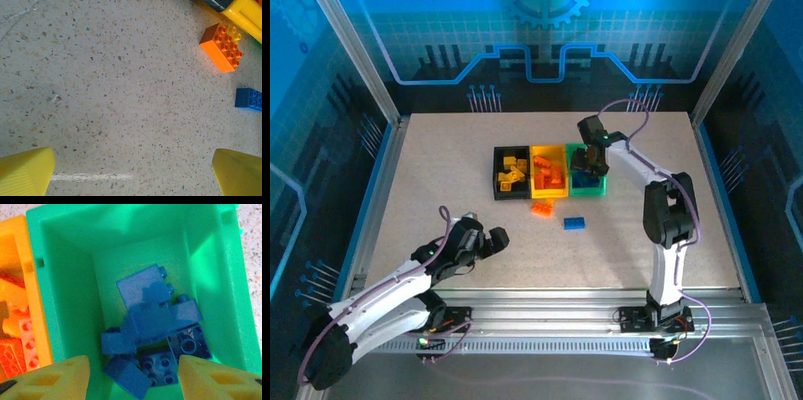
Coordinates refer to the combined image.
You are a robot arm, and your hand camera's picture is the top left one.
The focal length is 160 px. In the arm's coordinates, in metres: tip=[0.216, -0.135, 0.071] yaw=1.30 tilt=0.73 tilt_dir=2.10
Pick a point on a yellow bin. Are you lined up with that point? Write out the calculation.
Yellow bin: pixel (245, 14)
Where the gripper would land if lowered straight down: (98, 136)
Gap right in the image ≈ 0.179 m
Gap up in the image ≈ 0.144 m
Image right, in the arm's axes = (cos(yaw), sin(yaw)) = (cos(1.30), sin(1.30)) = (0.267, 0.964)
Image up, in the arm's axes = (-sin(yaw), cos(yaw)) = (-0.964, 0.267)
Move = gap right * image right + gap up * image up = 0.179 * (0.267, 0.964) + 0.144 * (-0.964, 0.267) = (-0.091, 0.211) m
New position = tip + move = (0.216, -0.135) + (-0.091, 0.211) = (0.125, 0.076) m
Distance to move = sqrt((-0.091)^2 + 0.211^2) = 0.230 m
Lined up (within 0.02 m)? 0.230 >= 0.02, so no
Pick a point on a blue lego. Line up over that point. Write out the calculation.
Blue lego: pixel (248, 99)
Where the gripper would land if lowered straight down: (98, 136)
Gap right in the image ≈ 0.232 m
Gap up in the image ≈ 0.036 m
Image right, in the arm's axes = (cos(yaw), sin(yaw)) = (cos(1.30), sin(1.30)) = (0.267, 0.964)
Image up, in the arm's axes = (-sin(yaw), cos(yaw)) = (-0.964, 0.267)
Move = gap right * image right + gap up * image up = 0.232 * (0.267, 0.964) + 0.036 * (-0.964, 0.267) = (0.027, 0.233) m
New position = tip + move = (0.216, -0.135) + (0.027, 0.233) = (0.243, 0.098) m
Distance to move = sqrt(0.027^2 + 0.233^2) = 0.235 m
Lined up already (within 0.02 m)? 0.235 >= 0.02, so no
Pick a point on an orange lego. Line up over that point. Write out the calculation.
Orange lego: pixel (222, 47)
Where the gripper would land if lowered straight down: (98, 136)
Gap right in the image ≈ 0.157 m
Gap up in the image ≈ 0.104 m
Image right, in the arm's axes = (cos(yaw), sin(yaw)) = (cos(1.30), sin(1.30)) = (0.267, 0.964)
Image up, in the arm's axes = (-sin(yaw), cos(yaw)) = (-0.964, 0.267)
Move = gap right * image right + gap up * image up = 0.157 * (0.267, 0.964) + 0.104 * (-0.964, 0.267) = (-0.058, 0.179) m
New position = tip + move = (0.216, -0.135) + (-0.058, 0.179) = (0.158, 0.044) m
Distance to move = sqrt((-0.058)^2 + 0.179^2) = 0.188 m
Lined up already (within 0.02 m)? 0.188 >= 0.02, so no
